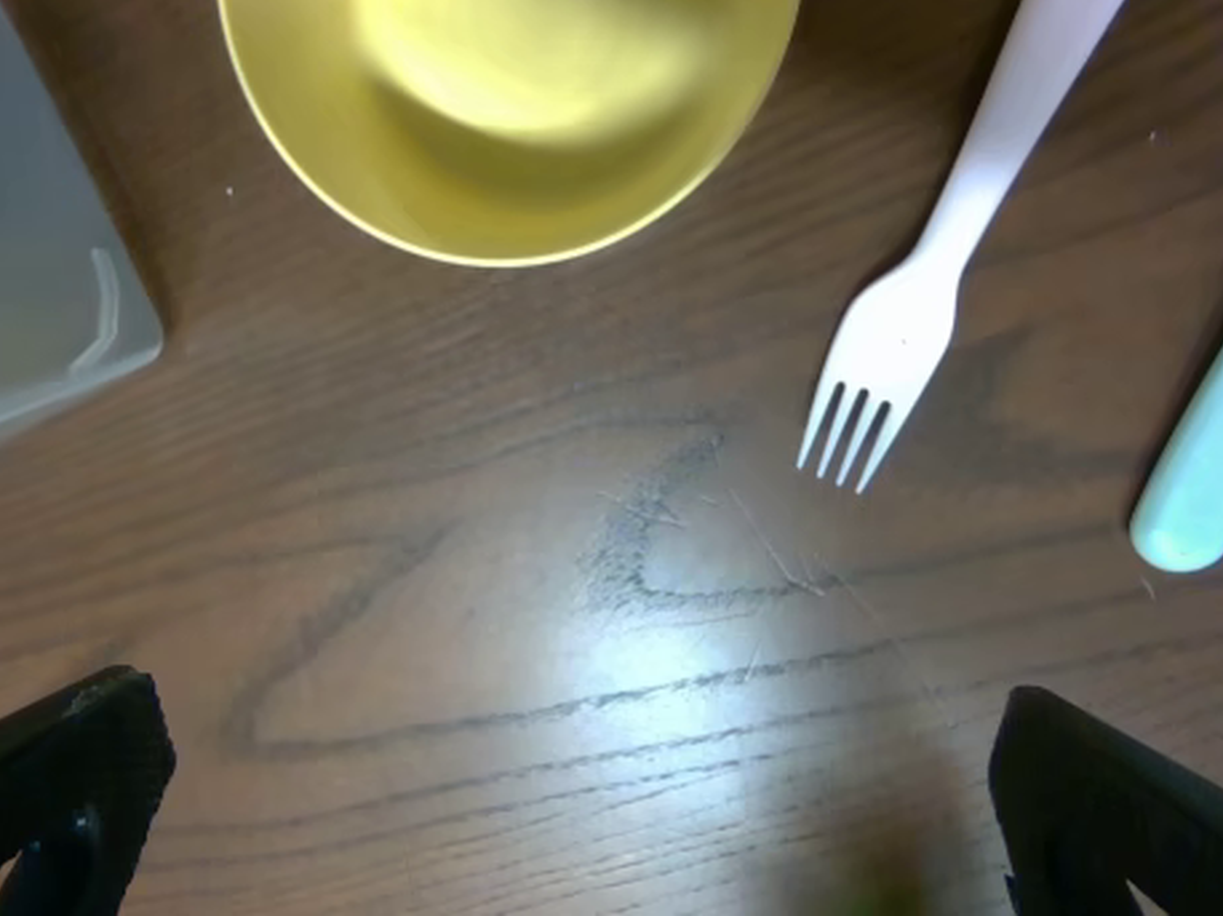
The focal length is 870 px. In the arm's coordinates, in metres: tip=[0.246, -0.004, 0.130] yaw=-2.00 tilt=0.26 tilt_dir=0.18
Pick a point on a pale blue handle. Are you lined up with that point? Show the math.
Pale blue handle: pixel (1210, 466)
Spot straight below the gripper: (651, 450)
Offset right in the image ≈ 0.133 m
Offset up in the image ≈ 0.004 m
Image right, in the arm's axes = (cos(yaw), sin(yaw)) = (cos(-2.00), sin(-2.00)) = (-0.416, -0.909)
Image up, in the arm's axes = (-sin(yaw), cos(yaw)) = (0.909, -0.416)
Move = offset right · image right + offset up · image up = 0.133 · (-0.416, -0.909) + 0.004 · (0.909, -0.416) = (-0.052, -0.123) m
New position = tip + move = (0.246, -0.004) + (-0.052, -0.123) = (0.194, -0.127) m
Length of the move = √((-0.052)² + (-0.123)²) = 0.134 m
Lined up (within 0.02 m)? 0.134 ≥ 0.02, so no
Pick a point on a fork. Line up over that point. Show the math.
Fork: pixel (898, 324)
Spot straight below the gripper: (651, 450)
Offset right in the image ≈ 0.059 m
Offset up in the image ≈ 0.036 m
Image right, in the arm's axes = (cos(yaw), sin(yaw)) = (cos(-2.00), sin(-2.00)) = (-0.416, -0.909)
Image up, in the arm's axes = (-sin(yaw), cos(yaw)) = (0.909, -0.416)
Move = offset right · image right + offset up · image up = 0.059 · (-0.416, -0.909) + 0.036 · (0.909, -0.416) = (0.008, -0.069) m
New position = tip + move = (0.246, -0.004) + (0.008, -0.069) = (0.254, -0.073) m
Length of the move = √(0.008² + (-0.069)²) = 0.069 m
Lined up before the move (within 0.02 m)? 0.069 ≥ 0.02, so no
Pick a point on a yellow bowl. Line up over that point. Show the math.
Yellow bowl: pixel (506, 100)
Spot straight below the gripper: (651, 450)
Offset right in the image ≈ -0.039 m
Offset up in the image ≈ 0.090 m
Image right, in the arm's axes = (cos(yaw), sin(yaw)) = (cos(-2.00), sin(-2.00)) = (-0.416, -0.909)
Image up, in the arm's axes = (-sin(yaw), cos(yaw)) = (0.909, -0.416)
Move = offset right · image right + offset up · image up = -0.039 · (-0.416, -0.909) + 0.090 · (0.909, -0.416) = (0.098, -0.002) m
New position = tip + move = (0.246, -0.004) + (0.098, -0.002) = (0.344, -0.006) m
Length of the move = √(0.098² + (-0.002)²) = 0.098 m
Lined up before the move (within 0.02 m)? 0.098 ≥ 0.02, so no
